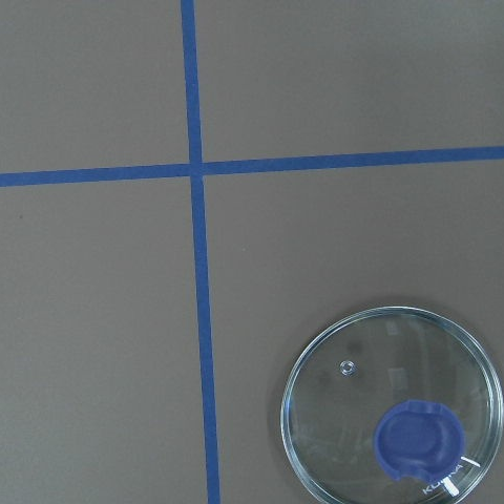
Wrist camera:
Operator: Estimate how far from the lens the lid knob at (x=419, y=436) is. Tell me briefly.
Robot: 335 millimeters from the camera.
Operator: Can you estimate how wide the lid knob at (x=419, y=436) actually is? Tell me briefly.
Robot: 61 millimeters
